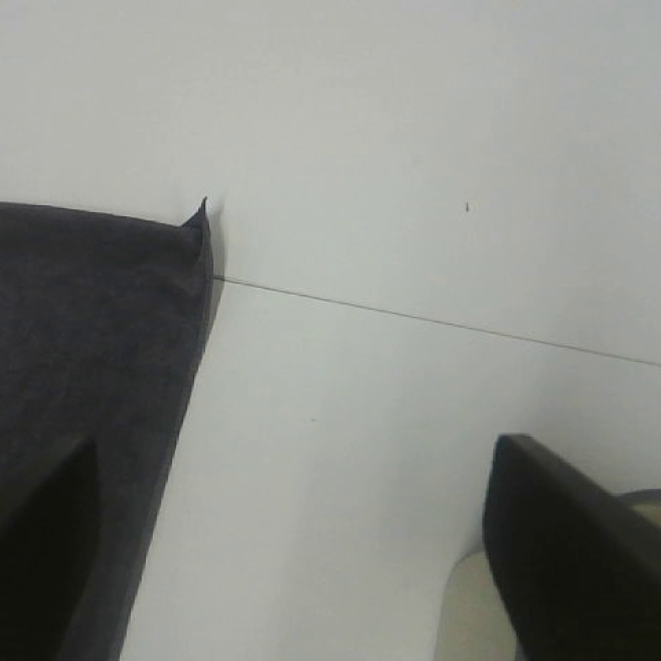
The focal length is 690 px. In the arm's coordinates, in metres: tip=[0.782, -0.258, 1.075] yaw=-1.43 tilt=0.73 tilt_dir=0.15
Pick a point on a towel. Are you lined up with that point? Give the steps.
Towel: pixel (4, 344)
Where the gripper would land if it went straight down: (282, 549)
Gap right in the picture ≈ -0.184 m
Gap up in the picture ≈ 0.127 m
Picture right, in the arm's axes = (cos(yaw), sin(yaw)) = (cos(-1.43), sin(-1.43)) = (0.140, -0.990)
Picture up, in the arm's axes = (-sin(yaw), cos(yaw)) = (0.990, 0.140)
Move = gap right · picture right + gap up · picture up = -0.184 · (0.140, -0.990) + 0.127 · (0.990, 0.140) = (0.100, 0.200) m
Goal = tip + move = (0.782, -0.258) + (0.100, 0.200) = (0.882, -0.058) m
Length of the move = √(0.100² + 0.200²) = 0.224 m
Lined up (within 0.02 m)? 0.224 ≥ 0.02, so no
